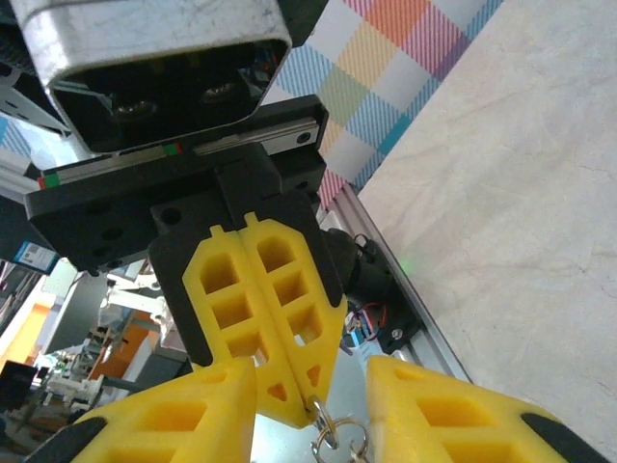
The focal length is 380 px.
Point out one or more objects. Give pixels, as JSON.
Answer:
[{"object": "key ring", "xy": [333, 434]}]

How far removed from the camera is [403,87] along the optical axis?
2.396ft

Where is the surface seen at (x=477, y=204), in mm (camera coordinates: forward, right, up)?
(479, 221, 35)

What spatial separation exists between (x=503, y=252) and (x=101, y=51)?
442 mm

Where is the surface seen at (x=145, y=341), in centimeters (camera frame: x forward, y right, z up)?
(332.9, -140.4, -96.4)

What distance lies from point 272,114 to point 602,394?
13.22 inches

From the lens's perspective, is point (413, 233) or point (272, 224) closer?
point (272, 224)

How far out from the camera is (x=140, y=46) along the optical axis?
0.061 meters

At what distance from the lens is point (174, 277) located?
0.106 metres

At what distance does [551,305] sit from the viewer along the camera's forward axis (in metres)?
0.352

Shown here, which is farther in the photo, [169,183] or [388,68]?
[388,68]

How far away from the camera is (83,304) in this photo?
0.911 m

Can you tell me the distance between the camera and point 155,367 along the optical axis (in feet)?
11.231

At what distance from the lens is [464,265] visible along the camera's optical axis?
0.458 metres

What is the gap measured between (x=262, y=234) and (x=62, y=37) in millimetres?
70

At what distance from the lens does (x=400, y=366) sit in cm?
8.3

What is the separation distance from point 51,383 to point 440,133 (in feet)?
10.018

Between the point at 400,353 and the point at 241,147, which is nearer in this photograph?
the point at 241,147
